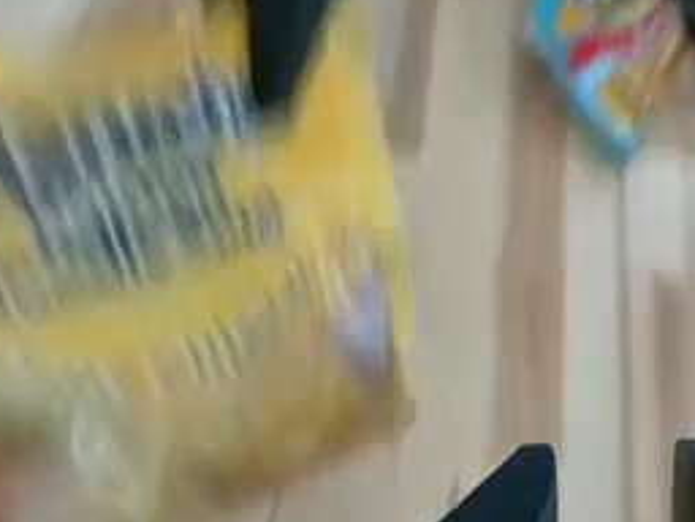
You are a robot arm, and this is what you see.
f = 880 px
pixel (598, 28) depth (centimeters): 52.6
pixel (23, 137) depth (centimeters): 17.9
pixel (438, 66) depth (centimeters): 51.6
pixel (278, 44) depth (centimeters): 20.3
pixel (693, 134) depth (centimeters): 58.6
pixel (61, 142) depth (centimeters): 18.2
